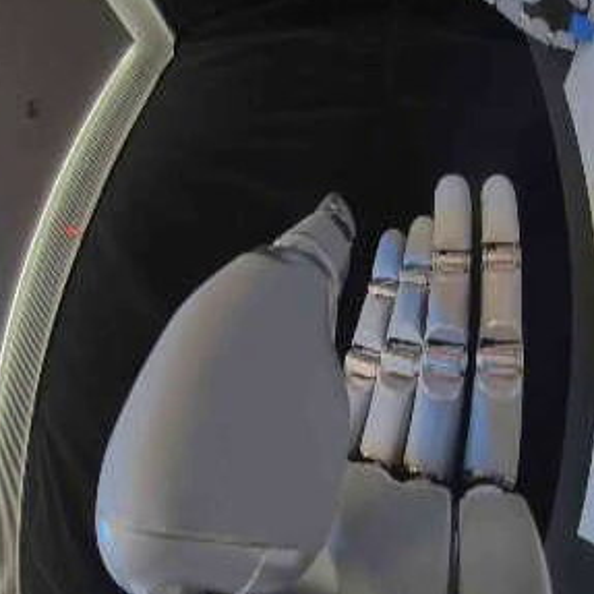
Hey, which is nearer the camera, the spot at pixel (195, 121) or the spot at pixel (234, 7)?
[A] the spot at pixel (234, 7) [B] the spot at pixel (195, 121)
[B]
Hey, which is nearer the camera, the spot at pixel (92, 119) or the spot at pixel (400, 77)?
[A] the spot at pixel (92, 119) [B] the spot at pixel (400, 77)
[B]
Hey, which is nearer the camera, the spot at pixel (319, 79) or the spot at pixel (199, 23)?
[A] the spot at pixel (199, 23) [B] the spot at pixel (319, 79)
[B]
Please tell me the depth of the spot at pixel (423, 75) as seen from the camera.
[A] 67.8 centimeters [B] 32.9 centimeters [C] 47.2 centimeters [D] 22.9 centimeters
[A]
Please determine how far apart the spot at pixel (195, 121) and the spot at pixel (199, 23) are.
[A] 16.0 centimeters [B] 74.2 centimeters [C] 34.4 centimeters
[B]
